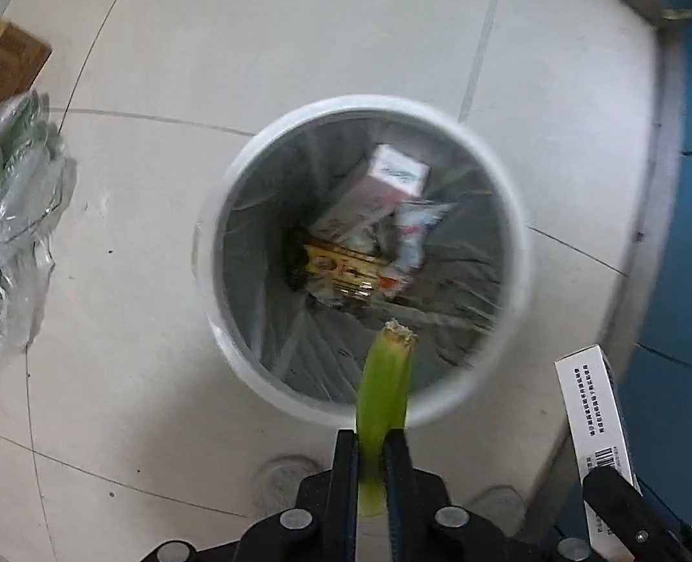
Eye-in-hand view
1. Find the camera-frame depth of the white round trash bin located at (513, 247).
29.3 centimetres
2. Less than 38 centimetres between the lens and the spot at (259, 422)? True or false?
false
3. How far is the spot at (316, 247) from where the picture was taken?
48.9 centimetres
